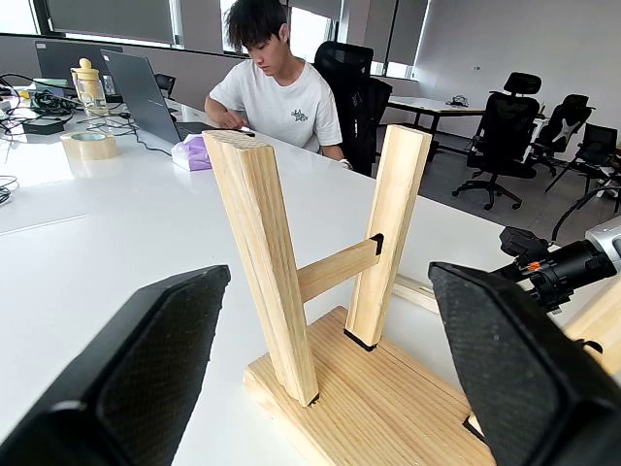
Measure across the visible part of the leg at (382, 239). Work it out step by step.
Actual size ≈ 20.6 cm
Endpoints: (358, 339), (410, 129)
Size in the image = √((410 − 358)² + (339 − 129)²) = 216 px
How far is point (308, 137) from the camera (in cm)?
123.5
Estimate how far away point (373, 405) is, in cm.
25.8
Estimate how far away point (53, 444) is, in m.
0.044
